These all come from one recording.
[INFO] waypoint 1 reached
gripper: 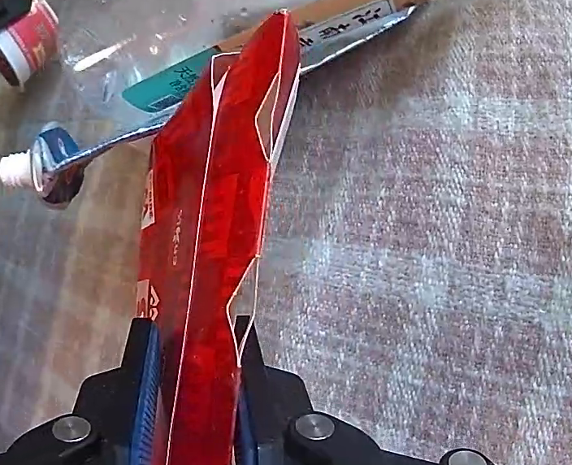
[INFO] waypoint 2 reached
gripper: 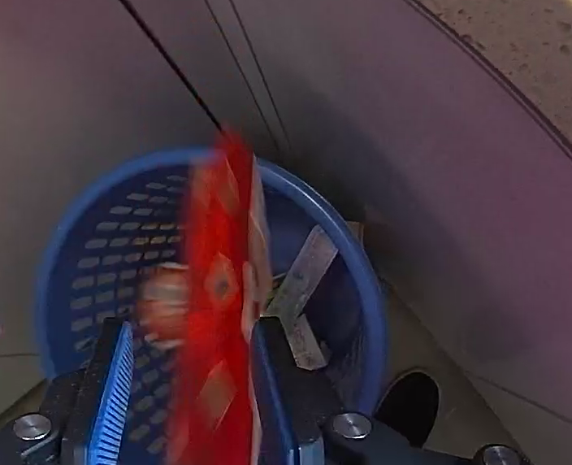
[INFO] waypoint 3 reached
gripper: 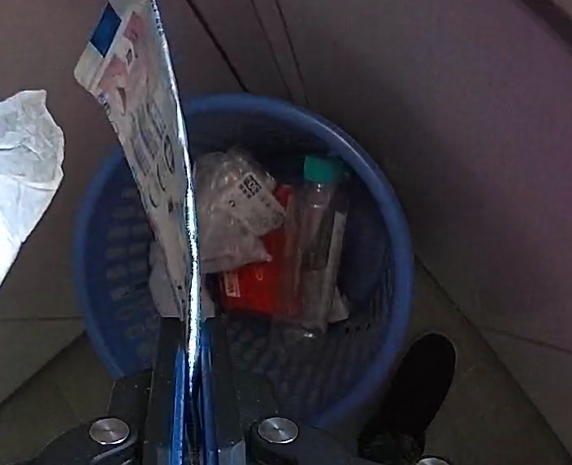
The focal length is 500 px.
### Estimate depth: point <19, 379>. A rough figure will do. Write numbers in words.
Eighty centimetres.

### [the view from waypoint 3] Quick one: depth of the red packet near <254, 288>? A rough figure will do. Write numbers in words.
Forty-seven centimetres.

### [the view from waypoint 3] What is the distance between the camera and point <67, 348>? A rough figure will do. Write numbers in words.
Eighty-five centimetres.

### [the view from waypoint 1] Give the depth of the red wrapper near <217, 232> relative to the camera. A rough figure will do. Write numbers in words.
Ten centimetres.

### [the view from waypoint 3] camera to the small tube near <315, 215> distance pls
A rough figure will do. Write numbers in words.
Forty-four centimetres.

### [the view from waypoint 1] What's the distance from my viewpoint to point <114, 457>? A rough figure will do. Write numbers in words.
Seven centimetres.

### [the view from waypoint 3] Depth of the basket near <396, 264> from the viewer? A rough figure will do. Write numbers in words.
Thirty centimetres.

